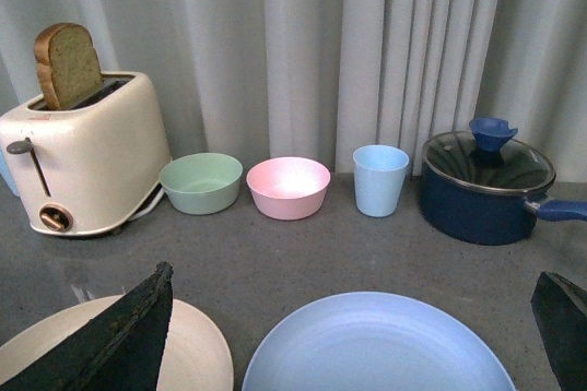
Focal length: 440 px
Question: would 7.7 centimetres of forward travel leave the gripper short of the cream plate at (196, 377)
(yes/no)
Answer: yes

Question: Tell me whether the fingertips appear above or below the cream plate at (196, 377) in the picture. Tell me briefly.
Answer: The fingertips appear above the cream plate at (196, 377) in the picture.

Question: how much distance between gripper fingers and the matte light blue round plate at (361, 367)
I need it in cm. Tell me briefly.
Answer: Estimated at 31.9 centimetres.

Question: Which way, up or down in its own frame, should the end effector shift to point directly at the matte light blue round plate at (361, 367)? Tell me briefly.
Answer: It's down.

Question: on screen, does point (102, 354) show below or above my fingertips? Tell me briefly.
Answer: In the camera image, point (102, 354) is below the fingertips.

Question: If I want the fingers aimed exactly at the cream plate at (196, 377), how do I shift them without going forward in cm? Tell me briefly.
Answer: Jog 10.9 centimetres to the left and 25.6 centimetres down.

